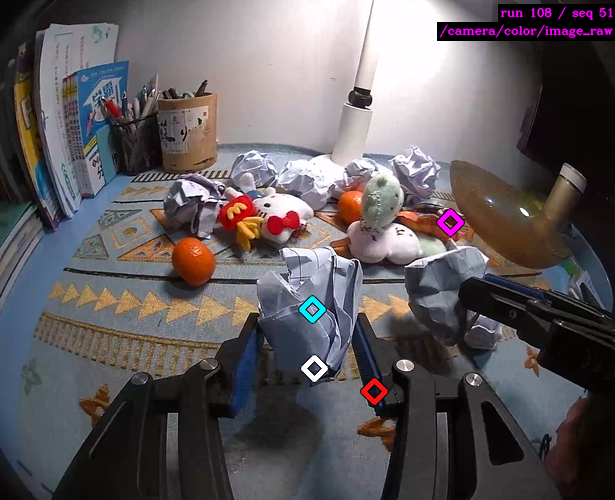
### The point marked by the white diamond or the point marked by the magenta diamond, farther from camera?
The point marked by the magenta diamond.

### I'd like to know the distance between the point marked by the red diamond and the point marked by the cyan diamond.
0.039 m.

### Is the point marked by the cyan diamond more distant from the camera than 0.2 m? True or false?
False.

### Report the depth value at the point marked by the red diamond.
0.069 m.

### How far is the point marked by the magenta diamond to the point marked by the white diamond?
0.262 m.

